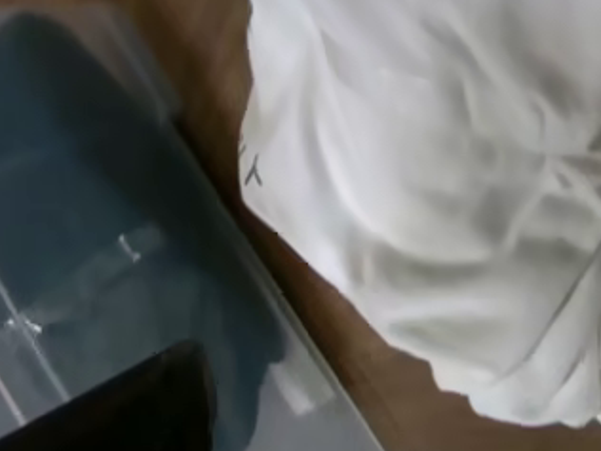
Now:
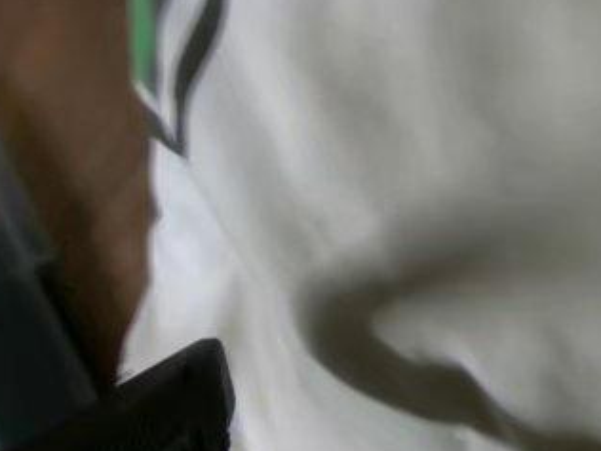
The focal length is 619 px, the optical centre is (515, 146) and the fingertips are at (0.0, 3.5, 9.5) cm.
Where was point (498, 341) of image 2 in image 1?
out of view
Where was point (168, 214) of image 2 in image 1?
[256, 6]
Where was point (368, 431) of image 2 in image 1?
[404, 108]
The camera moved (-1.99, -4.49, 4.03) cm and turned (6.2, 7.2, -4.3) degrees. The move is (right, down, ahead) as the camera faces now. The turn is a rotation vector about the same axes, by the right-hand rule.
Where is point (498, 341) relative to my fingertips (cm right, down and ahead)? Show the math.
Match in image 1: out of view, so can't triangulate
Depth by eye ≈ 8.6 cm
Right of the camera = (x - centre x) × depth / focal length = (498 - 515) × 8.6 / 619 = -0.2 cm
Down from the camera = (y - centre y) × depth / focal length = (341 - 146) × 8.6 / 619 = 2.7 cm
Offset = (right, down, depth) - fingertips = (-0.2, 2.7, 8.6) - (0.0, 3.5, 9.5) = (-0.2, -0.8, -0.9) cm
Between the fingers? maybe
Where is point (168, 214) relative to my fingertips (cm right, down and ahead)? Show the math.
Match in image 1: (256, 6)
Lens distortion: small
Without the rotation = (256, 6) rotated by (-6.2, -7.2, 4.3) degrees = (175, 46)
Shift in y = 46 - 214 = -168 px
Pixels from centre = 46 - 146 = -100 px
Depth = (focal length × move down - pixels from centre × move ahead) / shift = (619 × (-4.49) - (-100) × 4.03) / (-168) = (-2779.31 - (-403)) / (-168) = -2376.31 / (-168) = 14.1 cm
Right of the camera = (x - centre x) × depth / focal length = (168 - 515) × 14.1 / 619 = -7.9 cm
Down from the camera = (y - centre y) × depth / focal length = (214 - 146) × 14.1 / 619 = 1.5 cm
Offset = (right, down, depth) - fingertips = (-7.9, 1.5, 14.1) - (0.0, 3.5, 9.5) = (-7.9, -2.0, 4.6) cm
Between the fingers? no
